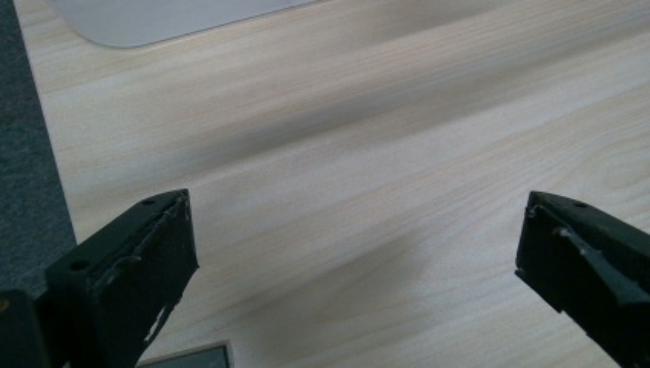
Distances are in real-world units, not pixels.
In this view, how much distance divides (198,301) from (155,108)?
3.07 inches

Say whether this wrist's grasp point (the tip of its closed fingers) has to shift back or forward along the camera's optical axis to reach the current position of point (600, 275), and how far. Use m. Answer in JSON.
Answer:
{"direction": "back", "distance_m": 0.049}

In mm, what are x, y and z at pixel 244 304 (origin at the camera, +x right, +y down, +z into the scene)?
(-30, 44, 122)

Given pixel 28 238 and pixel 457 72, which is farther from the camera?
pixel 28 238

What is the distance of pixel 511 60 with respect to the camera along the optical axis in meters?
0.153

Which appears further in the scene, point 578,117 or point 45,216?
point 45,216

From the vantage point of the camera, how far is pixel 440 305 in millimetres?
129

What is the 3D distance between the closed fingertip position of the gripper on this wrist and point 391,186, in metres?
0.030

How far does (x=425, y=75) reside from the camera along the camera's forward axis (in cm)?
14.7

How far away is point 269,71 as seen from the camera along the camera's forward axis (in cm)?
14.1

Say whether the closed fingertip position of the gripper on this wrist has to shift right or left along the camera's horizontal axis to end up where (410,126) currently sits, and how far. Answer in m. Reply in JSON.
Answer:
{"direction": "right", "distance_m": 0.027}

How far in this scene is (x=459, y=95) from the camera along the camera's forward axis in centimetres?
14.7

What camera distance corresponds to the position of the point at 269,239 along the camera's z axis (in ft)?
0.420

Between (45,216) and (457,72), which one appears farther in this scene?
(45,216)

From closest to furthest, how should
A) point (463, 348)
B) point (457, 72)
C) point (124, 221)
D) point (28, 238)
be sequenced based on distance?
point (124, 221) < point (463, 348) < point (457, 72) < point (28, 238)

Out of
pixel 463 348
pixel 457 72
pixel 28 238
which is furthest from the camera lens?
pixel 28 238

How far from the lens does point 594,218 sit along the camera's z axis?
7.2 centimetres

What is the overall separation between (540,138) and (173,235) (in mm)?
151

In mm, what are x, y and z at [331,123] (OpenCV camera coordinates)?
(3, -25, 140)

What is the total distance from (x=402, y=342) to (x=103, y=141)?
139mm

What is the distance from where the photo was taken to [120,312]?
2.43 inches

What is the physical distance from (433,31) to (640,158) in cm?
10.9

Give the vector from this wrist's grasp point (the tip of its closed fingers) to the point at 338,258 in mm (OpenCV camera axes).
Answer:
(-5, 21, 15)

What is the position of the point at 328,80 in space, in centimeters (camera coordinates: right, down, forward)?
(0.2, -4.5, 14.3)

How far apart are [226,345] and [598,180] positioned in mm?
169

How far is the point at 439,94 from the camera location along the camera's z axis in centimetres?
14.6

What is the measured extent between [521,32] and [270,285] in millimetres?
161
